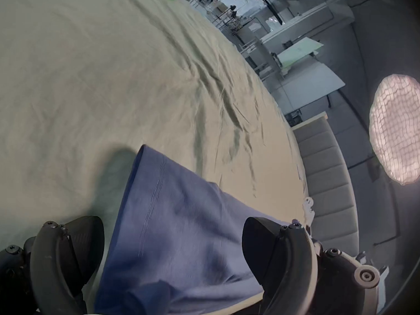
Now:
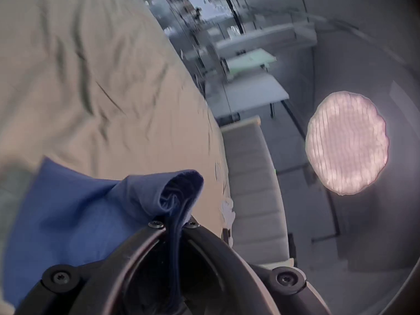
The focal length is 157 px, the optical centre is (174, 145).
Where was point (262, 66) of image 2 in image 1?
[312, 54]
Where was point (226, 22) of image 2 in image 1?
[262, 13]
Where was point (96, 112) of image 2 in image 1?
[241, 126]
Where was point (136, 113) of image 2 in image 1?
[254, 124]
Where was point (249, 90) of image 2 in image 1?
[306, 83]
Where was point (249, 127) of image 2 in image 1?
[317, 123]
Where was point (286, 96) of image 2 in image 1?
[342, 84]
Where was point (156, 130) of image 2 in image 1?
[265, 137]
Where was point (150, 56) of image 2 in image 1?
[238, 68]
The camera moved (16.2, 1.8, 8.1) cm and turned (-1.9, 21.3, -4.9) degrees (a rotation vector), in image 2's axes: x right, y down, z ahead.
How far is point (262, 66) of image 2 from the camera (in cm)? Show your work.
In image 1: (312, 54)
Lens distortion: too large to triangulate
Depth ≈ 366.0 cm
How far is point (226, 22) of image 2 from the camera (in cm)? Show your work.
In image 1: (262, 13)
Lens distortion: too large to triangulate
Depth ≈ 541.7 cm
